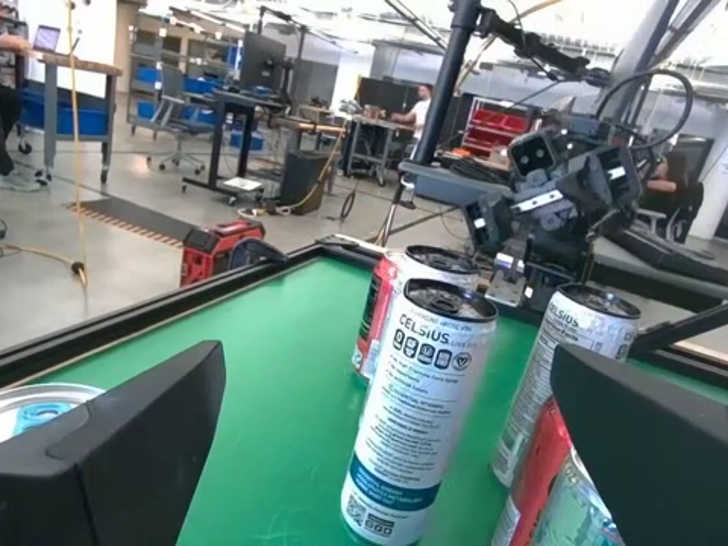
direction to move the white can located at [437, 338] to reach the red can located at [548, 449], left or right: right
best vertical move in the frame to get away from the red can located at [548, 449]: up
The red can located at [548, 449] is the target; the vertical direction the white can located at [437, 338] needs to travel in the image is down.
